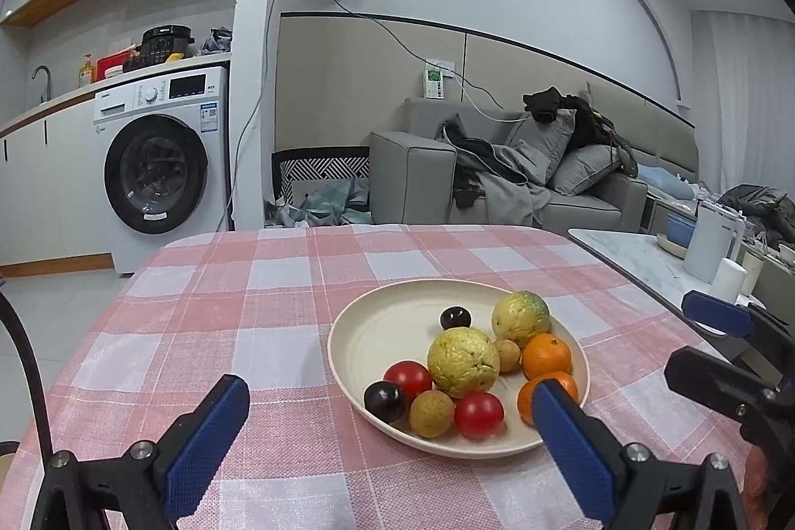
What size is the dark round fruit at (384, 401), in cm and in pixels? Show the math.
Physical size ~ 2.2 cm
Endpoints: (372, 414), (399, 387)
Apparent size = sqrt((399 - 372)**2 + (414 - 387)**2) = 38 px
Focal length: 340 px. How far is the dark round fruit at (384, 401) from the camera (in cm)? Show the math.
Depth = focal length * physical size / apparent size = 340 * 2.2 / 38 = 19.7 cm
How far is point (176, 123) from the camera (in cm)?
96.5
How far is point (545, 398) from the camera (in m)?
0.098
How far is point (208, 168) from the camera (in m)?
1.114
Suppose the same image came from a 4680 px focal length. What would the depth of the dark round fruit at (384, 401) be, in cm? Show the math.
Depth = focal length * physical size / apparent size = 4680 * 2.2 / 38 = 270.9 cm
